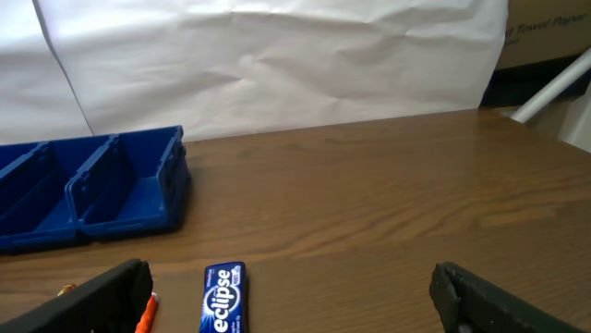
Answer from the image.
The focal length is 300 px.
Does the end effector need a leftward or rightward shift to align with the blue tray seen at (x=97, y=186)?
It's left for the blue tray seen at (x=97, y=186).

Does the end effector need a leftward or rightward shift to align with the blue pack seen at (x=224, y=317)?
It's left for the blue pack seen at (x=224, y=317).

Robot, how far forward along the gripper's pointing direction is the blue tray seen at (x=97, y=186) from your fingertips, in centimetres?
Looks like 23.8cm.

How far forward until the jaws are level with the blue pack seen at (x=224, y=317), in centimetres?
That'd be 8.5cm.

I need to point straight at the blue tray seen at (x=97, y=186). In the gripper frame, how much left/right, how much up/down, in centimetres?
Go 24.7cm left and 12.0cm down.

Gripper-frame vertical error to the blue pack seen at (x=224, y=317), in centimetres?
It's 15.0cm down in the gripper's frame.

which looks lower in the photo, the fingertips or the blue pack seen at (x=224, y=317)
The blue pack seen at (x=224, y=317) is lower in the photo.

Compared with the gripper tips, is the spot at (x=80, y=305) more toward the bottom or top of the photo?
The spot at (x=80, y=305) is closer to the bottom edge than the gripper tips.

